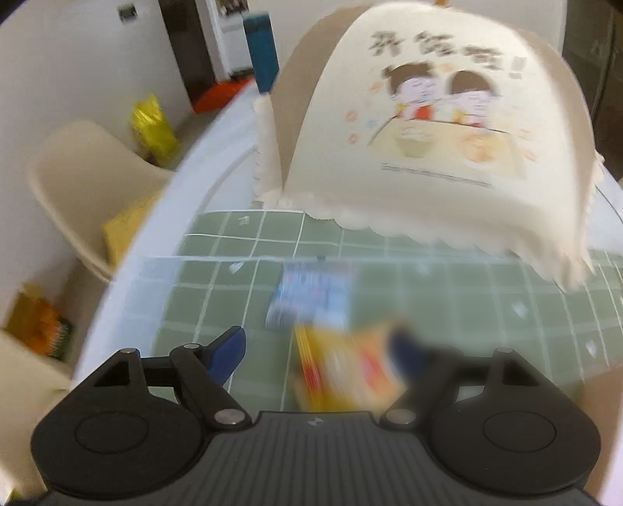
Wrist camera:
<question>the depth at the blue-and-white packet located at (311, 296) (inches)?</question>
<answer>10.4</answer>
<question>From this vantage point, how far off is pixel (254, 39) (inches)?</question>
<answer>19.2</answer>
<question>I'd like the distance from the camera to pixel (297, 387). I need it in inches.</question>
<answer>8.4</answer>
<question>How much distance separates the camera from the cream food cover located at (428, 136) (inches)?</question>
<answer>10.3</answer>
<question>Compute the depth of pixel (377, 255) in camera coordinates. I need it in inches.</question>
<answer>11.2</answer>
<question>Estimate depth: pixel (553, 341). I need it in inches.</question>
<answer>8.0</answer>
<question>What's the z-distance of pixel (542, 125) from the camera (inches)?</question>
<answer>8.3</answer>
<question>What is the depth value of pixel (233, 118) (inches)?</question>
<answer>20.6</answer>
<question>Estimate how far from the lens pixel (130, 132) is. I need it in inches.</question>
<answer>60.2</answer>
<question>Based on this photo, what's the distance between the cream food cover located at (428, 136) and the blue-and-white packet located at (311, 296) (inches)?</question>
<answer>7.9</answer>
